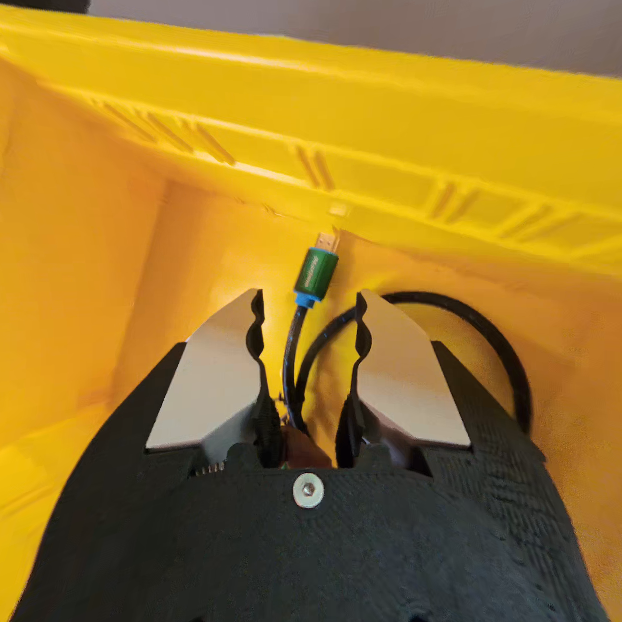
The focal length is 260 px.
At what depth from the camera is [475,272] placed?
13.2cm

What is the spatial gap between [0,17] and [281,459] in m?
0.177

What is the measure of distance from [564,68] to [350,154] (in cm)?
13.8

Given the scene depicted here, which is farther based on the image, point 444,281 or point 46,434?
point 46,434

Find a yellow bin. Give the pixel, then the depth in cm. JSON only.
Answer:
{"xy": [101, 269], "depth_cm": 17.2}

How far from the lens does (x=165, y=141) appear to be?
0.400ft

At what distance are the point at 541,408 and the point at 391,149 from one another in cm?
14.6

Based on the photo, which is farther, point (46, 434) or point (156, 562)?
point (46, 434)

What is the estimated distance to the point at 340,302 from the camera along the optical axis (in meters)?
0.157

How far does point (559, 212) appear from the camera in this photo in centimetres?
6.6

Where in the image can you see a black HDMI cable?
(292, 343)

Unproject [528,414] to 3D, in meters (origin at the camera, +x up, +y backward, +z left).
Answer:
(-0.048, -0.121, -0.101)

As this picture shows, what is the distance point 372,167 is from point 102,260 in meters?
0.180

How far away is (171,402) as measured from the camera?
71 mm

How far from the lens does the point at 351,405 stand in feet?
0.251

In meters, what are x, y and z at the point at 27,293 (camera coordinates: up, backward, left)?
(0.009, -0.142, 0.155)

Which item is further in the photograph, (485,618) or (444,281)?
(444,281)

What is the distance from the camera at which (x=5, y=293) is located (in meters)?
0.134

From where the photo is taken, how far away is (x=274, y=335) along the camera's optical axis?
0.554ft
